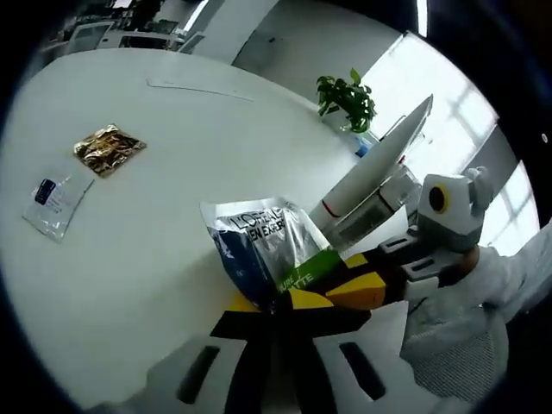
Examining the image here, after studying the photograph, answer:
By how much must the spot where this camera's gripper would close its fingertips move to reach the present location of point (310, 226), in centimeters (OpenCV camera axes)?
(2.8, -3.4, 3.0)

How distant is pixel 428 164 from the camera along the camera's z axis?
5.470 ft

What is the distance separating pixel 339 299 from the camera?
0.119 metres

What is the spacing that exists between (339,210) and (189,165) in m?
0.158

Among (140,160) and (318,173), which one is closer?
(140,160)

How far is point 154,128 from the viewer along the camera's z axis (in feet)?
0.530

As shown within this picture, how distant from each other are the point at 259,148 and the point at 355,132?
867 mm

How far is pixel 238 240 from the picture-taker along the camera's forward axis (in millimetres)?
96

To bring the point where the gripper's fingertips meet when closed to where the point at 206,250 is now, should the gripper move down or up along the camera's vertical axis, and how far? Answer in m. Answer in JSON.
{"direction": "up", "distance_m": 0.019}

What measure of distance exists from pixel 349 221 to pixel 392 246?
0.054 m

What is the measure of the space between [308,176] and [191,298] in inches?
9.77

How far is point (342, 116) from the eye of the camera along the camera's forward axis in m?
0.810

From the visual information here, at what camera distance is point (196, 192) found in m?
0.146

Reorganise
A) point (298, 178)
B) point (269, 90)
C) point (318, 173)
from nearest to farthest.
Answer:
point (298, 178), point (318, 173), point (269, 90)

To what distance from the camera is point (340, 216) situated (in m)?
0.185

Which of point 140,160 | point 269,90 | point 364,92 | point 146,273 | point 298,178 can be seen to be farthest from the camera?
point 364,92

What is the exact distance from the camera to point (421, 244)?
0.475ft

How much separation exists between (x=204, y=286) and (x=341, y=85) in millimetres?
982

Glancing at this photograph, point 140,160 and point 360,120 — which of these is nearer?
point 140,160

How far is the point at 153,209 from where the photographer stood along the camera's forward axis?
113 millimetres

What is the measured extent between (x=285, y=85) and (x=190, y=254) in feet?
9.593

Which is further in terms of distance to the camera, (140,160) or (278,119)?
(278,119)

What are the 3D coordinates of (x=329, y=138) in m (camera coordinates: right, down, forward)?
(0.184, -0.256, 0.631)

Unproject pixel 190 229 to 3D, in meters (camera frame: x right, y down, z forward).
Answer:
(-0.066, 0.017, 0.122)

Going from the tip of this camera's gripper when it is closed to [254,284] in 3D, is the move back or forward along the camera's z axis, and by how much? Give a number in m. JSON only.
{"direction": "back", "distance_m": 0.035}

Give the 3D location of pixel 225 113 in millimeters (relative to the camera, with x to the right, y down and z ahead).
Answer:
(-96, -166, 284)

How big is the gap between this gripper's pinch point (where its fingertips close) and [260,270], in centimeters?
3.4
